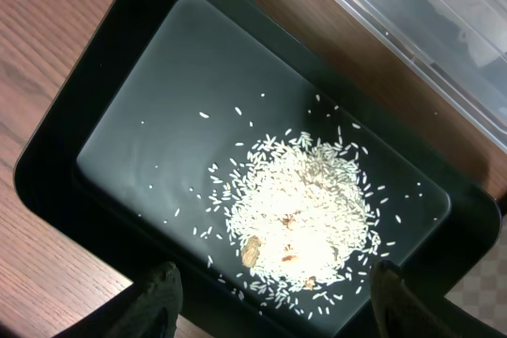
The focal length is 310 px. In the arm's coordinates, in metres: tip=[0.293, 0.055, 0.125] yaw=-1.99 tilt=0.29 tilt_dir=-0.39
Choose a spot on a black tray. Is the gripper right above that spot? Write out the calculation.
Black tray: at (207, 69)
Where the gripper would land: (273, 187)
Offset right in the picture ≈ -0.047 m
Offset up in the picture ≈ 0.083 m
Picture right, in the arm's axes = (cos(yaw), sin(yaw)) = (cos(-1.99), sin(-1.99)) = (-0.407, -0.913)
Picture up, in the arm's axes = (-sin(yaw), cos(yaw)) = (0.913, -0.407)
Move = offset right × picture right + offset up × picture up = -0.047 × (-0.407, -0.913) + 0.083 × (0.913, -0.407) = (0.095, 0.009) m
Target = tip + move = (0.293, 0.055) + (0.095, 0.009) = (0.388, 0.064) m
Distance to move = √(0.095² + 0.009²) = 0.095 m
Lined up (within 0.02 m)? 0.095 ≥ 0.02, so no
